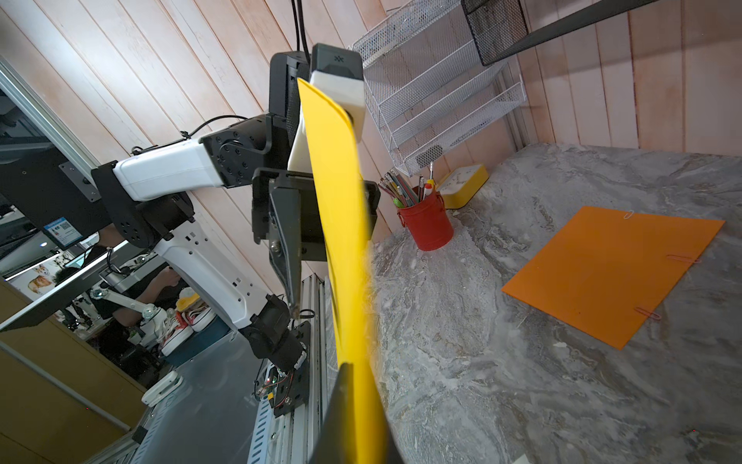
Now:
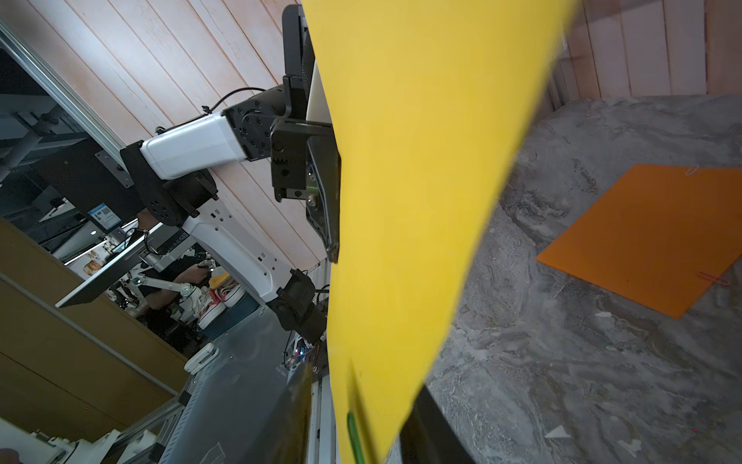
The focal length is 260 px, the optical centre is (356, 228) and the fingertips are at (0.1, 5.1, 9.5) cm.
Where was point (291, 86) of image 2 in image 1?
[273, 125]
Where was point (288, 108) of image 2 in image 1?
[268, 144]
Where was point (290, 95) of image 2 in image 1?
[271, 132]
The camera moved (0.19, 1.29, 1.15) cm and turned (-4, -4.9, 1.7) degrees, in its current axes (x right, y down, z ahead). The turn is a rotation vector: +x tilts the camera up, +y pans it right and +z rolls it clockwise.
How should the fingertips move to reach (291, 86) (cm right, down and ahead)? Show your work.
In image 1: (273, 125)
Lens distortion: small, but non-square pixels can throw off triangulation
Depth by eye: about 25.2 cm
Right of the camera: about -6.3 cm
Down from the camera: about -12.9 cm
From the fingertips = (right, down, depth) - fingertips = (-6.3, -12.9, 25.2) - (0.1, 5.1, 9.5) = (-6.4, -18.0, 15.7) cm
Between the fingers? no
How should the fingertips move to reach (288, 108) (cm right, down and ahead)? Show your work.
In image 1: (268, 144)
Lens distortion: small, but non-square pixels can throw off triangulation
Depth by eye: about 25.4 cm
Right of the camera: about -6.6 cm
Down from the camera: about -10.9 cm
From the fingertips = (right, down, depth) - fingertips = (-6.6, -10.9, 25.4) - (0.1, 5.1, 9.5) = (-6.7, -16.0, 15.9) cm
Between the fingers? no
